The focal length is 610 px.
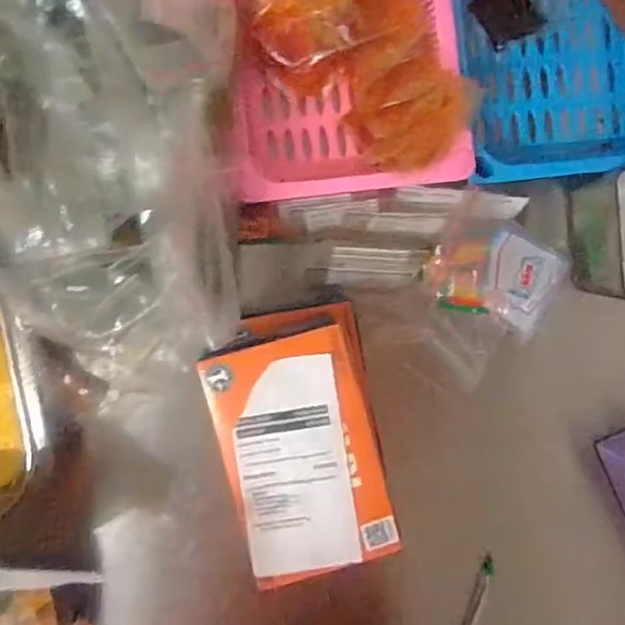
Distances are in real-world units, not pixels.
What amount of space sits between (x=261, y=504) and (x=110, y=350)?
15.7cm

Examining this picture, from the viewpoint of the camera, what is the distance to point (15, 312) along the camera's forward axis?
487 mm

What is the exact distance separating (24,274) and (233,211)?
17.8 centimetres

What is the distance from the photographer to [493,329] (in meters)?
0.57

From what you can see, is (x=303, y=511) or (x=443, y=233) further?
(x=443, y=233)

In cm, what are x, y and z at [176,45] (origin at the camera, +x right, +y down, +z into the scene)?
(-9.9, -19.6, 41.7)

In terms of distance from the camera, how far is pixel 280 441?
0.46 meters

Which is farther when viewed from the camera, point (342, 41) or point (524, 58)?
point (524, 58)

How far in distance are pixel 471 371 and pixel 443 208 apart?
0.17 metres

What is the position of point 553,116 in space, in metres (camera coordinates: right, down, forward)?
(0.226, -0.186, 0.566)

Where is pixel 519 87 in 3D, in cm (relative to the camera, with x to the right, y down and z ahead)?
(19.4, -21.3, 55.9)

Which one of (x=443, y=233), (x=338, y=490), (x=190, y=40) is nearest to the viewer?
(x=190, y=40)

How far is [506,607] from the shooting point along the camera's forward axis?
2.486 ft

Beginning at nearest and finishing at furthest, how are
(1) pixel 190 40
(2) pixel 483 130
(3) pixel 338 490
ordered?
1. (1) pixel 190 40
2. (3) pixel 338 490
3. (2) pixel 483 130

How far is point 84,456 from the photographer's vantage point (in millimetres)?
615

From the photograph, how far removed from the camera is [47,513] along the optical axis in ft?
1.98

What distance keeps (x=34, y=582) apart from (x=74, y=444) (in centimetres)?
12.0

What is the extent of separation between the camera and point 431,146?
1.575 feet

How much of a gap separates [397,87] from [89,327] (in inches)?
12.56

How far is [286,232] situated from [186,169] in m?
0.14

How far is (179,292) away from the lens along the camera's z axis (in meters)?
0.43

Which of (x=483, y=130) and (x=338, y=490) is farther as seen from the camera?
(x=483, y=130)

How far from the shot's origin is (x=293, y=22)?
487 millimetres
